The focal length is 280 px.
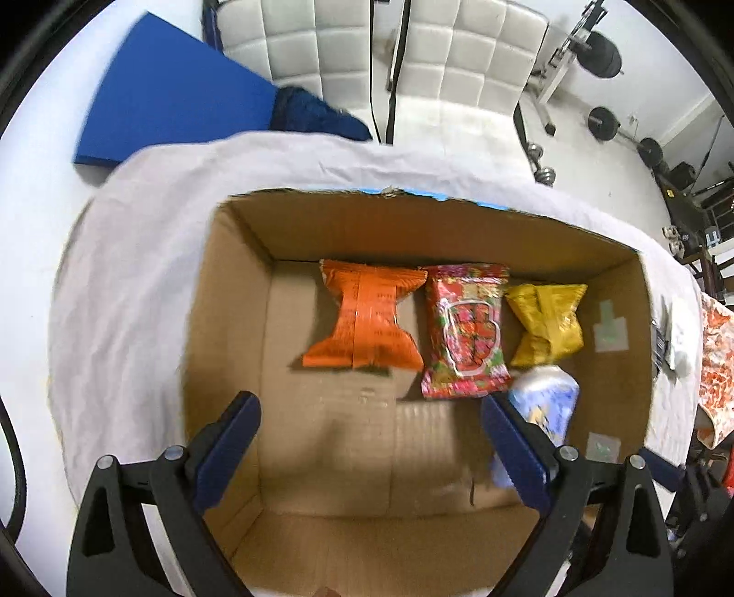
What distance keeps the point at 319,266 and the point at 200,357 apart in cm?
14.0

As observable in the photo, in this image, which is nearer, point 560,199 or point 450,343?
point 450,343

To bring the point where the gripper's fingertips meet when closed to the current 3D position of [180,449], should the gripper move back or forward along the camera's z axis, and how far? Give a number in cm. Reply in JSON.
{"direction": "back", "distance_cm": 6.2}

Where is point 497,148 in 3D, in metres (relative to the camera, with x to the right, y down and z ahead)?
(0.378, -0.474, 0.659)

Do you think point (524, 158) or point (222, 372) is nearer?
point (222, 372)

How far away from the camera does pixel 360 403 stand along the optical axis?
0.780ft

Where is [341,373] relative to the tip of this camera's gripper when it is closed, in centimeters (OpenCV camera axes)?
(-2.2, 1.9, 11.0)

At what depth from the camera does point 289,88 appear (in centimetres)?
53.2

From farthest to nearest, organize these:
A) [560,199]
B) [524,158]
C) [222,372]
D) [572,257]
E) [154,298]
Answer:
[524,158]
[560,199]
[154,298]
[572,257]
[222,372]

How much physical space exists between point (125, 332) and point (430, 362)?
32.4 cm

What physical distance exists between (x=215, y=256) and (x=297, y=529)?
0.728 ft

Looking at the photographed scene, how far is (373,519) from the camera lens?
211 mm

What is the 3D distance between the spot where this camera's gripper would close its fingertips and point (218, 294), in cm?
11.0

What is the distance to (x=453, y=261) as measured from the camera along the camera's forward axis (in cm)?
23.4

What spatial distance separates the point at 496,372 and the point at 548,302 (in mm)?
77

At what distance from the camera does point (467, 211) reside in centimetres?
16.3

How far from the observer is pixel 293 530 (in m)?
0.18

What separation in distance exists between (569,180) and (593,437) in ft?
5.22

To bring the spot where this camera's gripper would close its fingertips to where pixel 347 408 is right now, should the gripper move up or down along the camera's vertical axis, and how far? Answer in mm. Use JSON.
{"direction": "down", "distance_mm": 49}

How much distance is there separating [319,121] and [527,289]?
0.61 metres

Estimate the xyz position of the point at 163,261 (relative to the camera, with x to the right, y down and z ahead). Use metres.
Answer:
(-0.218, -0.053, 0.241)

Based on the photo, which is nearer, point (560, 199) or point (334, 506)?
point (334, 506)

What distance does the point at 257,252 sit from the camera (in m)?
0.21

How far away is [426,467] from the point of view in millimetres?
229

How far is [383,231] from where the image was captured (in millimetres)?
197

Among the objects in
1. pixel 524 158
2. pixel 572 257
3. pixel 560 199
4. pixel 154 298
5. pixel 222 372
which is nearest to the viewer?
pixel 222 372

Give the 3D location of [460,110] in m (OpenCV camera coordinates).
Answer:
(0.286, -0.622, 0.677)
